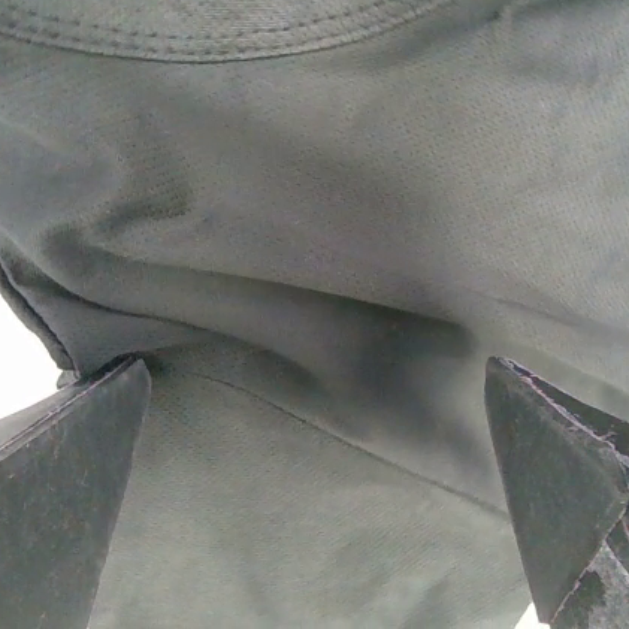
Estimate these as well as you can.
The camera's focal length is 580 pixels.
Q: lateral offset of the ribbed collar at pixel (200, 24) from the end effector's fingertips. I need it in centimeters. 2.0 centimeters left
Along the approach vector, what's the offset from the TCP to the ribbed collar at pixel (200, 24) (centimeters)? about 3.3 centimeters
